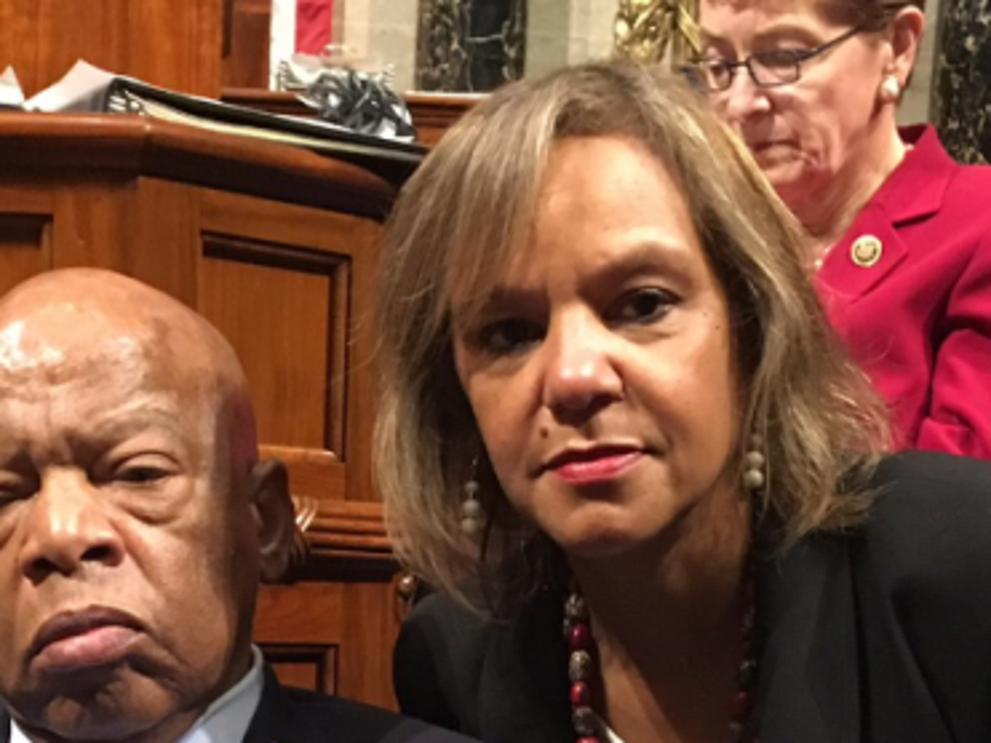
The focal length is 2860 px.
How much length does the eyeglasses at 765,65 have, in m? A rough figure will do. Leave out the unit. 0.13
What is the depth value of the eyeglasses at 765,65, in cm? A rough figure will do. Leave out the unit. 174
